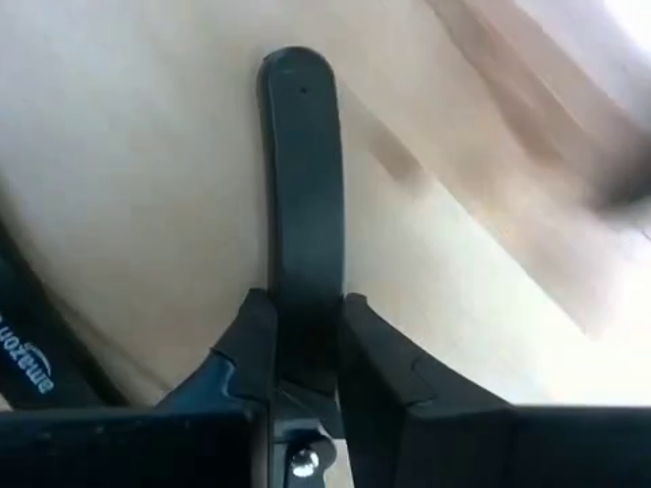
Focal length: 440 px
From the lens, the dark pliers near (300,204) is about 3.7 inches away.
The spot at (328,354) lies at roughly 3.9 inches from the camera.
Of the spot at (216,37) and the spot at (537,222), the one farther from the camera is the spot at (537,222).
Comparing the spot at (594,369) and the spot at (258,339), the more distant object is the spot at (594,369).
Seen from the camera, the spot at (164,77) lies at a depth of 3.5 inches.
